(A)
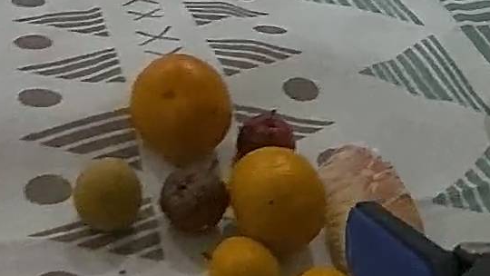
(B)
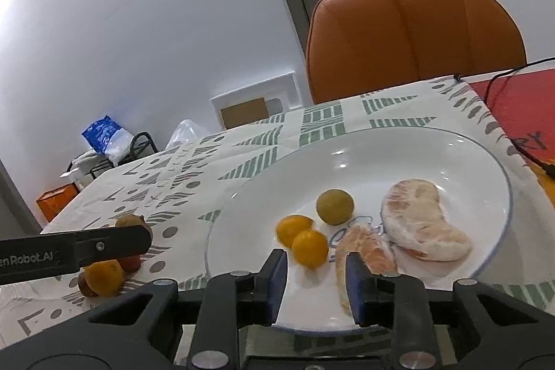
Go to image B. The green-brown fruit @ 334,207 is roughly 2.9 centimetres across.
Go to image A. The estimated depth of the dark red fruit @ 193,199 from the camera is 24.3 centimetres.
